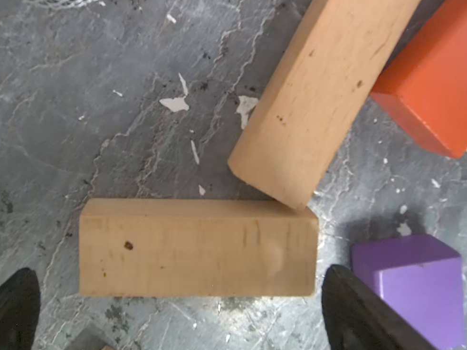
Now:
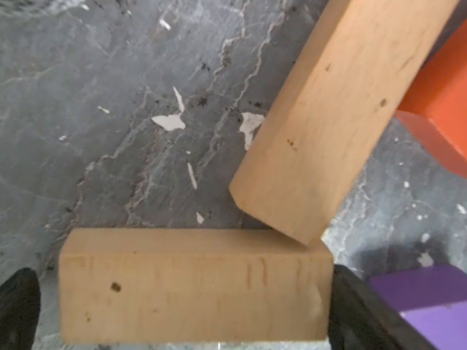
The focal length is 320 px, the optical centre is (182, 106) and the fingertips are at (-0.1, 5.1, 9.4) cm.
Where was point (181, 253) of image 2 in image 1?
[186, 216]
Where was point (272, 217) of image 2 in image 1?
[265, 184]
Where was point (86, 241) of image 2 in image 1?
[102, 205]
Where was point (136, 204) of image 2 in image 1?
[145, 177]
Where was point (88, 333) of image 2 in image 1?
[104, 287]
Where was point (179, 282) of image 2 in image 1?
[184, 241]
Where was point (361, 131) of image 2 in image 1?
[341, 108]
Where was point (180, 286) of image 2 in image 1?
[185, 245]
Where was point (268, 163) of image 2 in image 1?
[261, 136]
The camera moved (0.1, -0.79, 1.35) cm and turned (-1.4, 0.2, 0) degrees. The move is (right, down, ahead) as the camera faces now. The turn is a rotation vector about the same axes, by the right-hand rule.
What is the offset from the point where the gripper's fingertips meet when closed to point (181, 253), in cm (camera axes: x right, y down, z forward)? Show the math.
Same point in image 1: (186, 216)
Lens distortion: small
With the camera's turn undone = (186, 216) rotated by (1.4, -0.2, 0) degrees = (185, 207)
Parallax in y = 207 - 253 = -46 px
Pixels from centre = 207 - 106 = 101 px
Depth = (focal length · move down - pixels from centre · move ahead) / parallax = (320 · (-0.79) - 101 · 1.35) / (-46) = (-252.8 - 136.35) / (-46) = -389.15 / (-46) = 8.5 cm
Right of the camera ≈ 0.0 cm
Down from the camera ≈ 3.6 cm
Offset = (right, down, depth) - fingertips = (0.0, 3.6, 8.5) - (-0.1, 5.1, 9.4) = (0.1, -1.5, -0.9) cm
Between the fingers? maybe
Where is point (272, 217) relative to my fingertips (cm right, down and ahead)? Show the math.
Same point in image 1: (265, 184)
Lens distortion: small
With the camera's turn undone = (265, 184) rotated by (1.4, -0.2, 0) degrees = (263, 176)
Parallax in y = 176 - 217 = -41 px
Pixels from centre = 176 - 106 = 70 px
Depth = (focal length · move down - pixels from centre · move ahead) / parallax = (320 · (-0.79) - 70 · 1.35) / (-41) = (-252.8 - 94.5) / (-41) = -347.3 / (-41) = 8.5 cm
Right of the camera = (x - centre x) · depth / focal length = (272 - 182) · 8.5 / 320 = 2.4 cm
Down from the camera = (y - centre y) · depth / focal length = (217 - 106) · 8.5 / 320 = 2.9 cm
Offset = (right, down, depth) - fingertips = (2.4, 2.9, 8.5) - (-0.1, 5.1, 9.4) = (2.5, -2.2, -0.9) cm
Between the fingers? no
